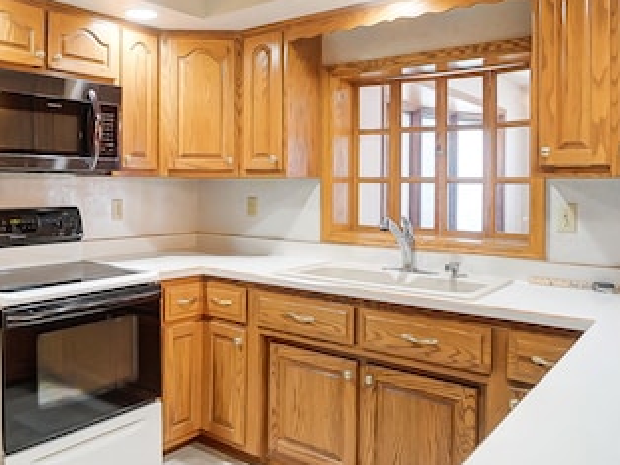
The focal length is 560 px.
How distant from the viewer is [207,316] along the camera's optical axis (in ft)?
8.99

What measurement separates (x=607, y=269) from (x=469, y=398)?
30.7 inches

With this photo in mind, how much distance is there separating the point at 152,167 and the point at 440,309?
1510 mm

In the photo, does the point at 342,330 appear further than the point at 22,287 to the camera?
Yes

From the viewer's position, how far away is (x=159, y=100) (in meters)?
2.79

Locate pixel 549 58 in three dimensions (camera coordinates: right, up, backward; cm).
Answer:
(85, 65, -226)

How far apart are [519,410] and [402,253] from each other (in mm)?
1678

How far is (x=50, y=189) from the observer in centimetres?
257

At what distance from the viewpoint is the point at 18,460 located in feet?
6.23

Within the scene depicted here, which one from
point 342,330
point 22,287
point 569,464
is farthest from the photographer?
point 342,330

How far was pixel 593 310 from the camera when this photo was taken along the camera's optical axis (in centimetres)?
211

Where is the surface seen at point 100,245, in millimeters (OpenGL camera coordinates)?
(-1129, -72, -2848)

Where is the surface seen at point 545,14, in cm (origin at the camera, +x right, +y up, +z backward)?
(84, 82, -227)

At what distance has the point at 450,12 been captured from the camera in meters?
2.74

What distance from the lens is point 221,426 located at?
274 centimetres

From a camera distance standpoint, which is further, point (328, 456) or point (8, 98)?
point (328, 456)

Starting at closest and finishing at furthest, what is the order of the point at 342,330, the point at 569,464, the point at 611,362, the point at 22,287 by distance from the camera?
the point at 569,464 → the point at 611,362 → the point at 22,287 → the point at 342,330

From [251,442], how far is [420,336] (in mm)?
990

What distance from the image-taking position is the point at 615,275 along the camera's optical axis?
2.45 metres

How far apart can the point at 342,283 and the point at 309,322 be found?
0.23 m

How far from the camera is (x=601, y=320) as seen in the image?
6.46 ft

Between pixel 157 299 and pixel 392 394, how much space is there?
1035 millimetres
